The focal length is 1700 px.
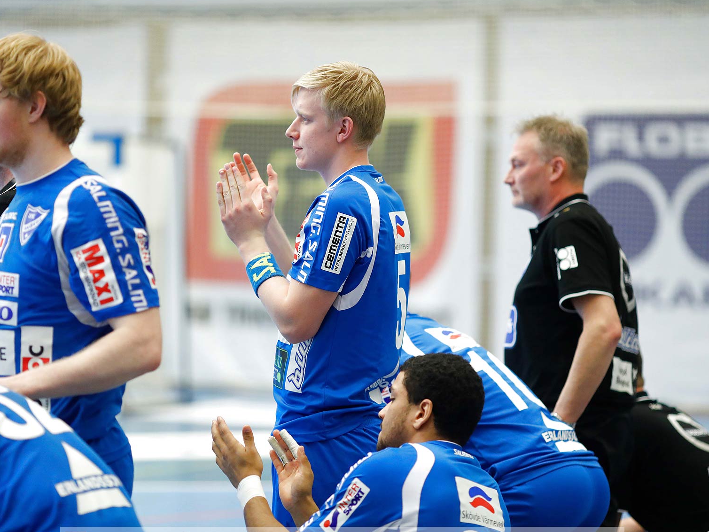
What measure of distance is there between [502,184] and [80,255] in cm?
1823

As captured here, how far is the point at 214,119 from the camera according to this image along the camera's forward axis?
24332 mm

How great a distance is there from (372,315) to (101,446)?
46.9 inches

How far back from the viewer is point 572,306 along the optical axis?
304 inches

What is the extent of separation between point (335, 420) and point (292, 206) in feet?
58.1

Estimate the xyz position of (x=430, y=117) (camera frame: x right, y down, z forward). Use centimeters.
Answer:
(104, -204, 2337)

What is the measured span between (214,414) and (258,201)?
1469 centimetres

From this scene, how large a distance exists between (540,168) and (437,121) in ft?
49.5

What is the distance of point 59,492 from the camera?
12.6 ft

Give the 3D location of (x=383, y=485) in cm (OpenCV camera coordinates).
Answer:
(8, 65, 504)

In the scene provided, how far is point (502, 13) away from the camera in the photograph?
24114 millimetres

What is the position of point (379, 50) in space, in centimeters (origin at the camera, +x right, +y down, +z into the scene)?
(37, -314, 2479)

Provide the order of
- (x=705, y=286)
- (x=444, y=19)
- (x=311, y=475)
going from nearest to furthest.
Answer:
(x=311, y=475) < (x=705, y=286) < (x=444, y=19)

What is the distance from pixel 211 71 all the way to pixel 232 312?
4107 mm

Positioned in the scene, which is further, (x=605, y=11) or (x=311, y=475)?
(x=605, y=11)

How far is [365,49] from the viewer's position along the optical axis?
24.9 metres

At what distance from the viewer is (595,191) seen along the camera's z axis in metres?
21.7

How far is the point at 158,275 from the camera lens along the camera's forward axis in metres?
22.7

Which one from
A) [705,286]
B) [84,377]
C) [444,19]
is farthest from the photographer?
[444,19]

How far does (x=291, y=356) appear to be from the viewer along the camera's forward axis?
232 inches

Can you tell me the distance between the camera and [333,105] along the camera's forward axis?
19.1 feet

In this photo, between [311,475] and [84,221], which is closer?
[84,221]
